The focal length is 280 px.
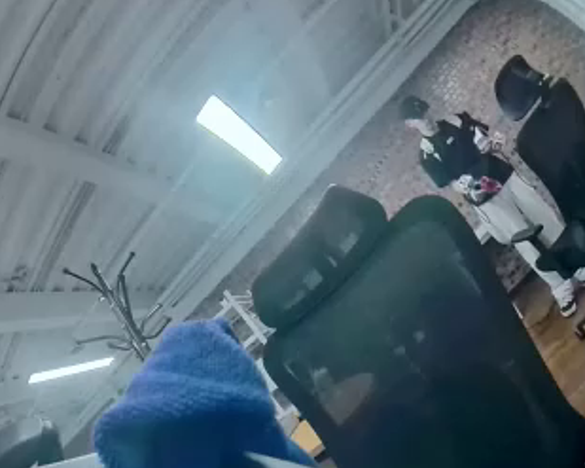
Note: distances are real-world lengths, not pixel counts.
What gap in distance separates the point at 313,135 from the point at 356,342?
2774mm

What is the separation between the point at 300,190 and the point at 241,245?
937 mm

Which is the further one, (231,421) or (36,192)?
(36,192)

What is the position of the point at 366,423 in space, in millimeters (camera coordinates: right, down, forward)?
(174, 361, 520)

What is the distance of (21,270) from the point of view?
1.738m

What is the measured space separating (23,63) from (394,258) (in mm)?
1991

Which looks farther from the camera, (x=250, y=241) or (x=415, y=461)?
(x=250, y=241)

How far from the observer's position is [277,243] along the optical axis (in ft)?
11.316

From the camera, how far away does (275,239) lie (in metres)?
3.459

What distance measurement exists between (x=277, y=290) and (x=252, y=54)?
238.1 cm

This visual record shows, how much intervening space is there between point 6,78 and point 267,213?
2.784 m

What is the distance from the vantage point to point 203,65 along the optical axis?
210.8 centimetres

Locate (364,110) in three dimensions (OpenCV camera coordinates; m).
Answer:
(0.790, -1.287, 3.199)

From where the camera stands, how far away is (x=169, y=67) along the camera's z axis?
1901 mm

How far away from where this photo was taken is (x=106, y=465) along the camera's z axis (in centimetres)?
5.3

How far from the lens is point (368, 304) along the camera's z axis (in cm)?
59.3

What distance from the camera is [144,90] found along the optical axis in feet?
6.123

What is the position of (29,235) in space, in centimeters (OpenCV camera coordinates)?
(-203.3, -11.3, 166.5)

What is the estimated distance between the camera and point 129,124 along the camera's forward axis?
1927 mm

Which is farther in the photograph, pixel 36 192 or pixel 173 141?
pixel 173 141

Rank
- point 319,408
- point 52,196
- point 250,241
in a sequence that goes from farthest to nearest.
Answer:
point 250,241 → point 52,196 → point 319,408

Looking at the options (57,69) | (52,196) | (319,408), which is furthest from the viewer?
(52,196)

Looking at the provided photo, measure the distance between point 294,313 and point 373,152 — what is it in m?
2.866
